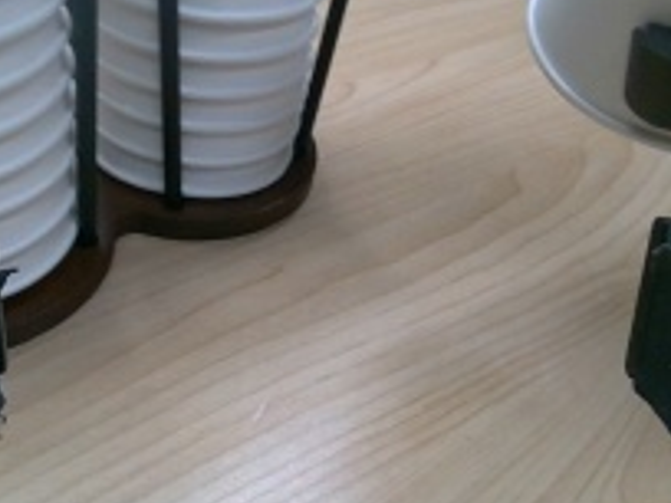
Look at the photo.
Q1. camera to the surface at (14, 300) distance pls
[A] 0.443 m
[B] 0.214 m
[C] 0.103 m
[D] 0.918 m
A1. [B] 0.214 m

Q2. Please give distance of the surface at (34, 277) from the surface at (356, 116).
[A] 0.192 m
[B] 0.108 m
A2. [A] 0.192 m

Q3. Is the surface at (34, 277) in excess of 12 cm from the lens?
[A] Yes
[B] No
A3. [A] Yes

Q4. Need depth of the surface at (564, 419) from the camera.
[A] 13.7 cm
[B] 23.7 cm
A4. [B] 23.7 cm

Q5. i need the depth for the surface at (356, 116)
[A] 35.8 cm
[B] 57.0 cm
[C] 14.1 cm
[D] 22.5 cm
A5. [A] 35.8 cm

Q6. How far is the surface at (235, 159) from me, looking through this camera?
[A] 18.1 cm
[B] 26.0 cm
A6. [B] 26.0 cm

